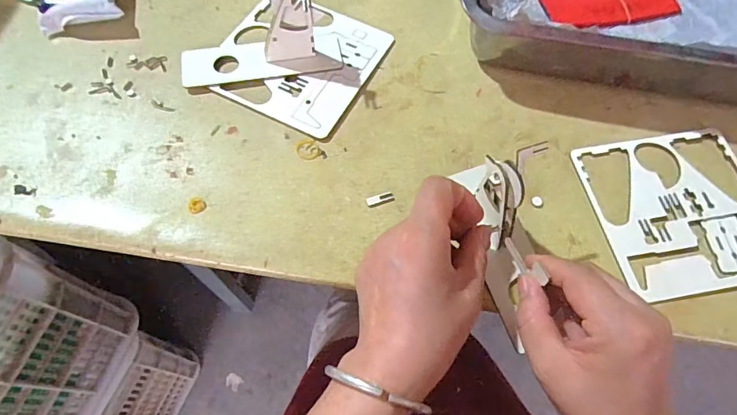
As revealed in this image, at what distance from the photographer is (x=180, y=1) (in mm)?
477

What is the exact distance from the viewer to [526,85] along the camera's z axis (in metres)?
0.435

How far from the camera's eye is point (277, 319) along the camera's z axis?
1.047 meters

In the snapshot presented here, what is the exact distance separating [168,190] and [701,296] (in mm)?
428

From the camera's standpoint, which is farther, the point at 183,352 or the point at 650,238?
the point at 183,352

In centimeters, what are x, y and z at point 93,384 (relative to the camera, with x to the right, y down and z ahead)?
(-41.9, 27.1, 68.7)

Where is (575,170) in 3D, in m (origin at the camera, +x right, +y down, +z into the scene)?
(0.181, -0.032, 0.390)

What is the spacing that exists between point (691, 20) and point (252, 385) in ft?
3.282

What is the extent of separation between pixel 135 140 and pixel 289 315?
725 millimetres

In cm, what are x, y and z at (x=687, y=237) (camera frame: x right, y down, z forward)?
(25.8, 2.4, 35.8)

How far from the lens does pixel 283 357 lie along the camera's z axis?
1.030m

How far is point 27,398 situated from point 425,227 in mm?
581

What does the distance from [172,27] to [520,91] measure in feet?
1.146

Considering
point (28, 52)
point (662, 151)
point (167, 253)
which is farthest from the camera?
point (28, 52)

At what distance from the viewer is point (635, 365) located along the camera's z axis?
0.788 ft

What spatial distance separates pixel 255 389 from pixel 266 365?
56 mm

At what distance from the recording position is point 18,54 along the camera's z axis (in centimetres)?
44.2

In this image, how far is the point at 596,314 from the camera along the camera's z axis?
0.817 feet

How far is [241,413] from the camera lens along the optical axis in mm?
982

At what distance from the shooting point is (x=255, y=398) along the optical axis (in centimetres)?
99.6

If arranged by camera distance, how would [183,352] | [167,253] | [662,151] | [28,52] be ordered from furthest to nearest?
[183,352], [28,52], [662,151], [167,253]

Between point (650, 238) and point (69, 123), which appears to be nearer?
point (650, 238)

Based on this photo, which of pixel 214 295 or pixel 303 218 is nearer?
pixel 303 218
